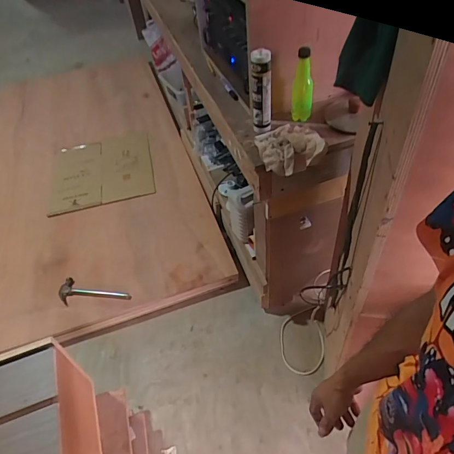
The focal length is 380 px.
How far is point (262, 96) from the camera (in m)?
0.976
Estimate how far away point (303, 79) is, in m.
1.022
